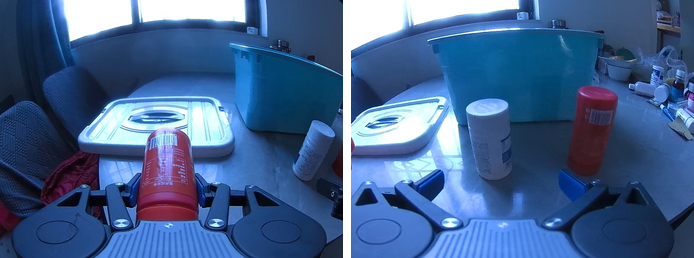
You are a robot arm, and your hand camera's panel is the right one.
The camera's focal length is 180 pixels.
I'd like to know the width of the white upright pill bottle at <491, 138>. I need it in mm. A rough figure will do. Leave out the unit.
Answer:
44
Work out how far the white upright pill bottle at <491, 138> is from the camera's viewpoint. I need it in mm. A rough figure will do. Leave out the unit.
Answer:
183
